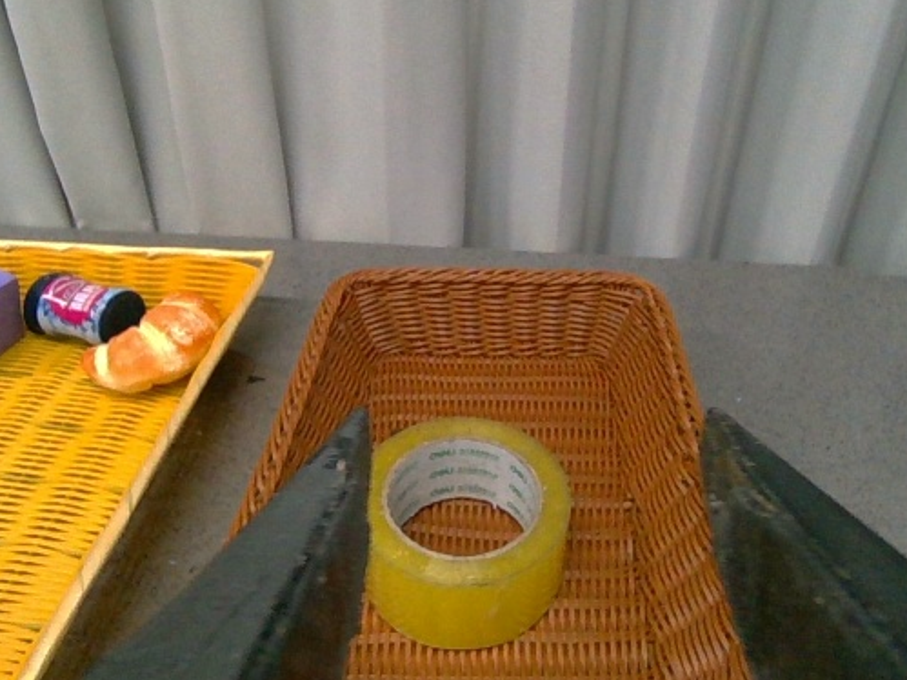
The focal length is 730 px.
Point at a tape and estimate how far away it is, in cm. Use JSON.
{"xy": [451, 600], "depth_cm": 33.7}
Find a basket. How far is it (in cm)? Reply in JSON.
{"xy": [568, 355], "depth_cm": 54.7}
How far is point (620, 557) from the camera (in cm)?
40.1
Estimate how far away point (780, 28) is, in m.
0.630
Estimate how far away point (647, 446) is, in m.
0.441
